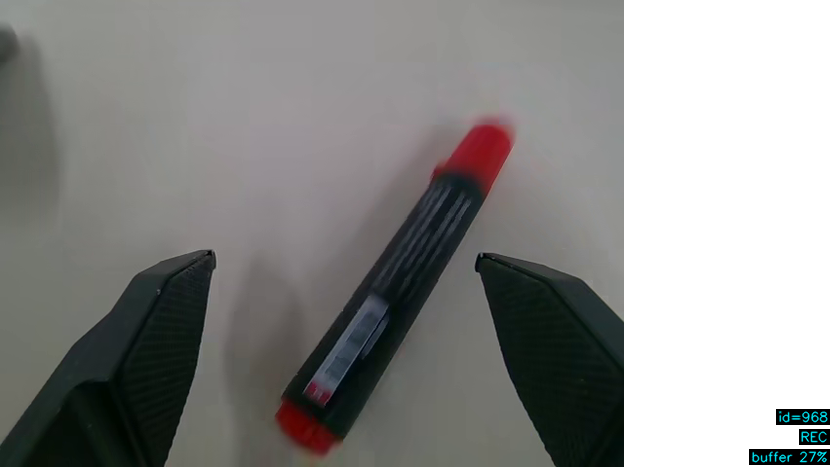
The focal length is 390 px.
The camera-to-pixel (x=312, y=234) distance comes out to 13.2 centimetres.
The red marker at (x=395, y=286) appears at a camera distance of 10.9 centimetres.
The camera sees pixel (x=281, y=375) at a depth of 11.2 centimetres.
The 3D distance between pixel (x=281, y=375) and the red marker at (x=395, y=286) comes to 4.2 centimetres.
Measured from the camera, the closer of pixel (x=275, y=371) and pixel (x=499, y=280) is pixel (x=499, y=280).
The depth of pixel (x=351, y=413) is 9.8 centimetres.
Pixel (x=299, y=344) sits 11.6 centimetres from the camera.
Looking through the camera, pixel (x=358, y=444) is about 10.6 centimetres away.
